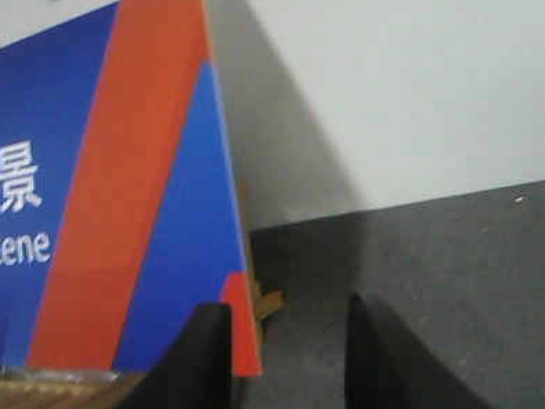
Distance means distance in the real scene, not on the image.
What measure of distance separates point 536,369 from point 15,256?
45.1cm

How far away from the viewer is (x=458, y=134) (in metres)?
0.606

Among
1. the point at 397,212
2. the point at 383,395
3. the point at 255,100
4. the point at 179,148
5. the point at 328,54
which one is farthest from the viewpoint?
the point at 397,212

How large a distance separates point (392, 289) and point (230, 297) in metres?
0.204

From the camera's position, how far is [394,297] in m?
0.635

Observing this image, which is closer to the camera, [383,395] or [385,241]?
[383,395]

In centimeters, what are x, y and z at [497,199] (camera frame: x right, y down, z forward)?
(21.3, -0.5, 64.3)

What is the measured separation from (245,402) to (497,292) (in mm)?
253

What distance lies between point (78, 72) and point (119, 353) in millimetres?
242

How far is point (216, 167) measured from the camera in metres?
0.507

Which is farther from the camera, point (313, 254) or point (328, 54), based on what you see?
point (313, 254)

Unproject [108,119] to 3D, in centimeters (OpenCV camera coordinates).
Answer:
(-13.6, -7.1, 57.1)

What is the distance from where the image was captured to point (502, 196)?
2.099ft

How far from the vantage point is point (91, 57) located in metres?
0.591

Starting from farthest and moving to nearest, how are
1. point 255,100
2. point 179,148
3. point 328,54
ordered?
point 255,100, point 328,54, point 179,148

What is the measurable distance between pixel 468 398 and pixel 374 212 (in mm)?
639

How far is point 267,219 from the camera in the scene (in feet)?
2.569

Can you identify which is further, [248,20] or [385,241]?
[385,241]

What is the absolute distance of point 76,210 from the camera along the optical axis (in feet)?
1.926

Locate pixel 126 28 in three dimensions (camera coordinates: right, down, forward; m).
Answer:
(-0.121, -0.147, 0.567)

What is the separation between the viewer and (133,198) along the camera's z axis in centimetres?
55.5

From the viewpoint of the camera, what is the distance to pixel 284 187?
732mm

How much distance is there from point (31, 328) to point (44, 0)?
1.028 ft
